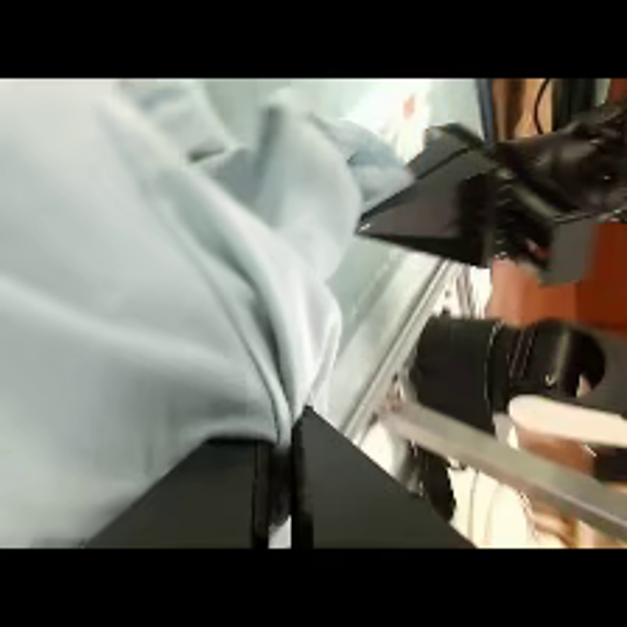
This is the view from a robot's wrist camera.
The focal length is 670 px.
[INFO] range to point (491, 309): 0.884 m
[INFO] camera-to-point (474, 412) distance: 0.630 m
[INFO] point (460, 407) depth value: 0.641 m
[INFO] point (242, 135) distance from viewpoint: 0.428 m
[INFO] point (583, 370) z-depth: 0.573 m
[INFO] point (474, 412) → point (242, 135) length: 0.351 m
[INFO] measured depth of point (379, 328): 0.620 m
